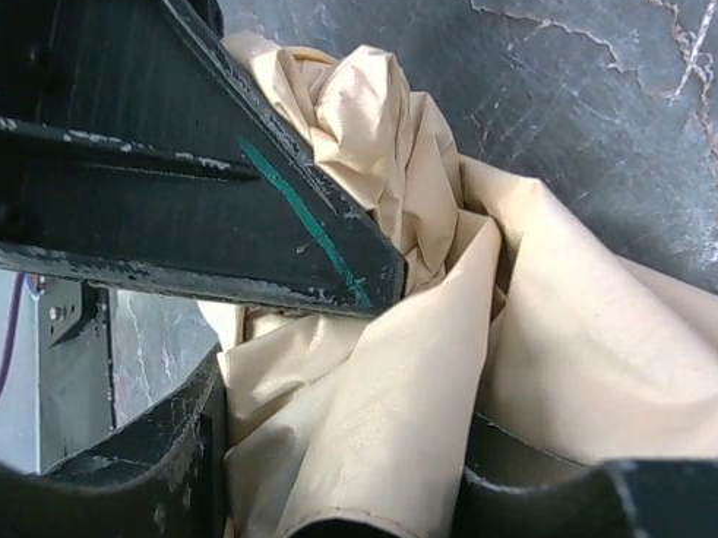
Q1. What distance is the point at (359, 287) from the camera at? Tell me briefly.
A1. It's 11.0 centimetres away.

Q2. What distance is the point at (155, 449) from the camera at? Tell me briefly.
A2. It's 7.9 centimetres away.

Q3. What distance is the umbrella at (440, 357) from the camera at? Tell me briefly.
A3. It's 9.5 centimetres away.

